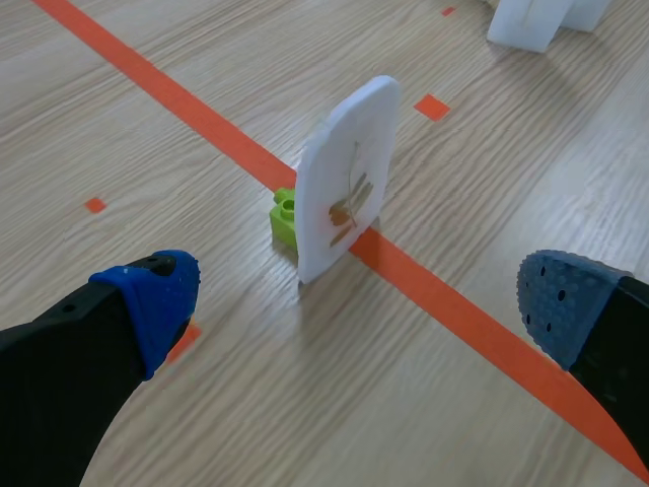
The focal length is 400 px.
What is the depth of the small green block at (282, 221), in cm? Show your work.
Actual span ~ 2.8 cm
Edge pixels: (281, 189), (284, 243)
Apparent span = sqrt((284 - 281)**2 + (243 - 189)**2) = 54 px
Distance = focal length * actual span / apparent span = 400 * 2.8 / 54 = 20.7 cm
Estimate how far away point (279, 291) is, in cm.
19.3
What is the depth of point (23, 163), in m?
0.220
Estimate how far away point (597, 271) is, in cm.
8.4
